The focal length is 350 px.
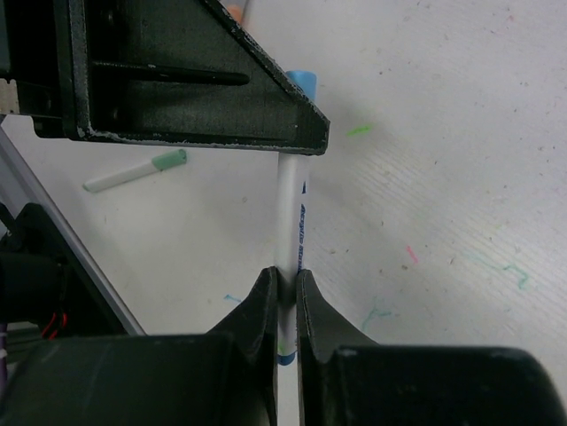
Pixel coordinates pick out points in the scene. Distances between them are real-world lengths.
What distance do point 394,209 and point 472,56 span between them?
11.9 cm

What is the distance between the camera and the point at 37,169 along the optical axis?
0.394 m

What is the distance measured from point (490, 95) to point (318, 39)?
0.459 ft

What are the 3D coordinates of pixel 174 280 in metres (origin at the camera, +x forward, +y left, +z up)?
(0.297, 0.099, -0.053)

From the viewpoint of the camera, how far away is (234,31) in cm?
11.6

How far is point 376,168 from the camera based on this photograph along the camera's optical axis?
0.249 meters

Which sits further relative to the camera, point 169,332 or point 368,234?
point 169,332

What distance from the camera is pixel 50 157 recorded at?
38.9 centimetres

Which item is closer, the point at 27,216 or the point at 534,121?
the point at 534,121

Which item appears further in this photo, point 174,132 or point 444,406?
point 174,132

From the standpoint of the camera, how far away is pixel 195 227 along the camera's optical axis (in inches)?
11.75

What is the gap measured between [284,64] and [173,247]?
184mm

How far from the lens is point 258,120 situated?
123 mm

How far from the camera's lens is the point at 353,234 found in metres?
0.247

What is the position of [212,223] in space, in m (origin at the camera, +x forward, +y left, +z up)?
(0.293, 0.066, -0.004)

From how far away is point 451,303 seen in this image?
216 millimetres

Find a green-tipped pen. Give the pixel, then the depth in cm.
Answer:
[135,172], 33.2 cm

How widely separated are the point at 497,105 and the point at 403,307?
0.479 ft
